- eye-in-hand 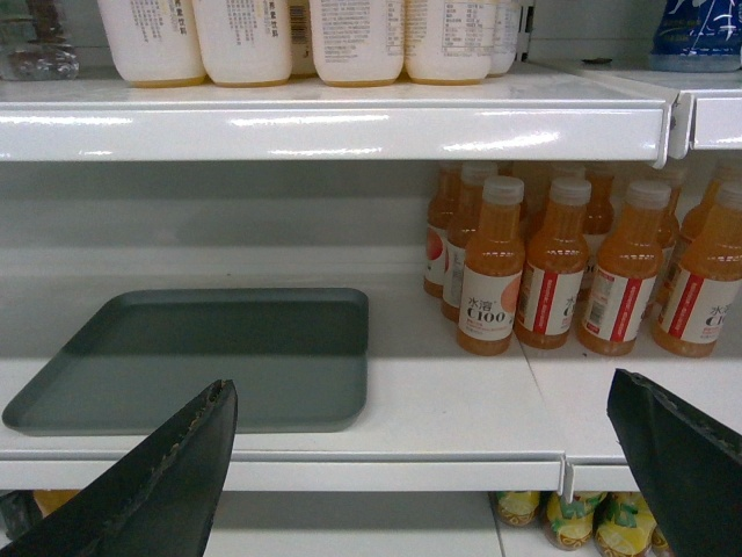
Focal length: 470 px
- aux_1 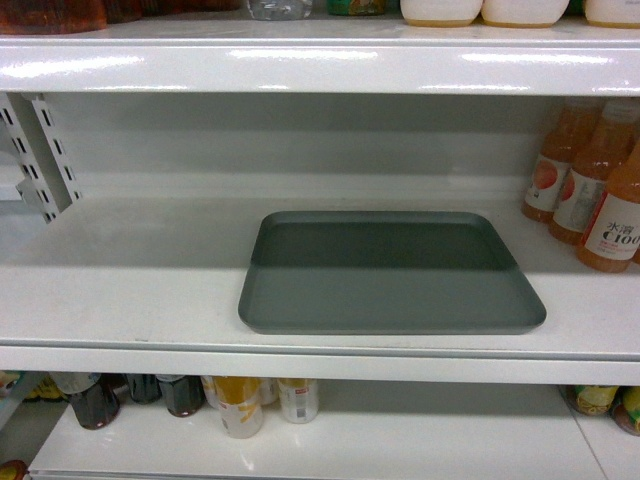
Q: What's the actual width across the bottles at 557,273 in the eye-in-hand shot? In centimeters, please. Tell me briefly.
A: My estimate is 6.5 centimetres.
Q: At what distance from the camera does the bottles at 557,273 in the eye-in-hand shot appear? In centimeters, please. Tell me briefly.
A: It's roughly 49.2 centimetres from the lens.
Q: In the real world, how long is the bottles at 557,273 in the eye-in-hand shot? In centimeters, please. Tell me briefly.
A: around 19.7 centimetres
